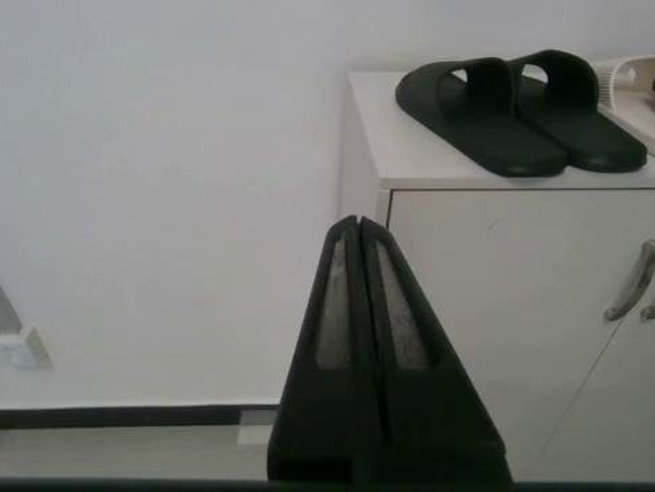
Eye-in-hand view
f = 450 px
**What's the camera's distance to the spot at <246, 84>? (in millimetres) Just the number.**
471

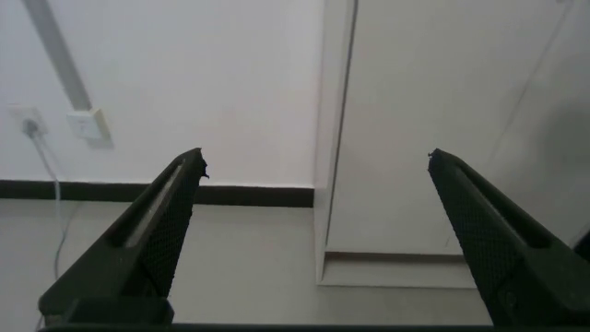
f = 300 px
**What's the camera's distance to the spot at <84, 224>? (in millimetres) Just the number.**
698

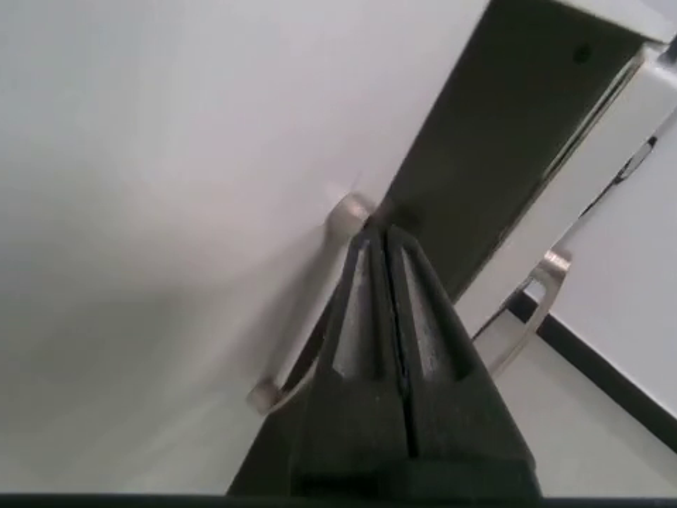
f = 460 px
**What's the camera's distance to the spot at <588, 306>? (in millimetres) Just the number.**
1088

